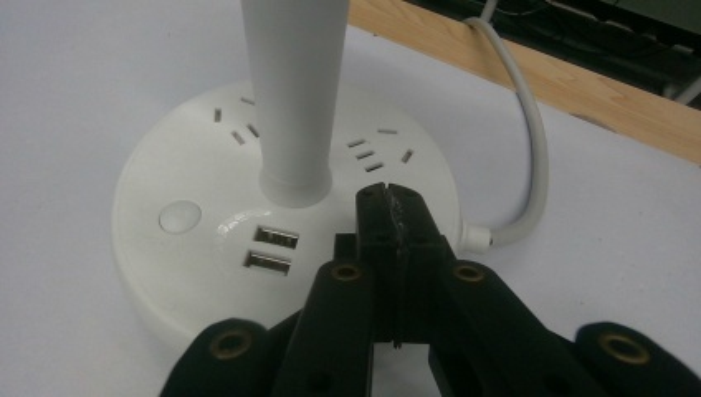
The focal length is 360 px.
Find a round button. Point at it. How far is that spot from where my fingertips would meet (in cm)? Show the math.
Where the fingertips would meet: at (378, 219), depth ≈ 11.2 cm
Round button: at (179, 217), depth ≈ 11.0 cm
Forward = object depth - fingertip depth = 11.0 - 11.2 = -0.2 cm
Right of the fingertips ≈ -6.1 cm
Down from the fingertips ≈ -0.1 cm
Distance = √(forward² + right² + down²) = √((-0.2)² + (-6.1)² + (-0.1)²) = 6.1 cm
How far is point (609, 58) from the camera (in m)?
1.71
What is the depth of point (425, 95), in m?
0.21
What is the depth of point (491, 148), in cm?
18.8
